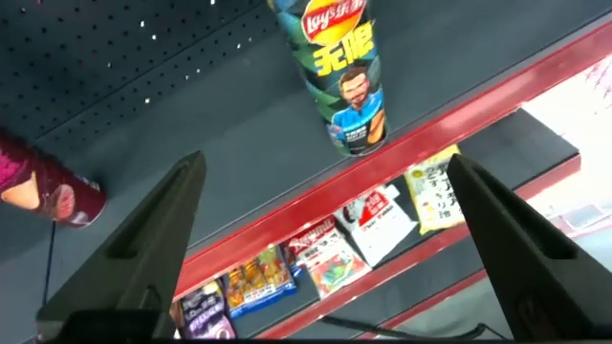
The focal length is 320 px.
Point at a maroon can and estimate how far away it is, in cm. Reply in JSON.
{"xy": [41, 186], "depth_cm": 36.1}
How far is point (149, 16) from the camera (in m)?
0.428
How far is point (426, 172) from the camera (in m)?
0.719
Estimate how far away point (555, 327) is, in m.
0.074
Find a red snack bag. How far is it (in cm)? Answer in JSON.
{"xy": [337, 267], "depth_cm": 68.6}
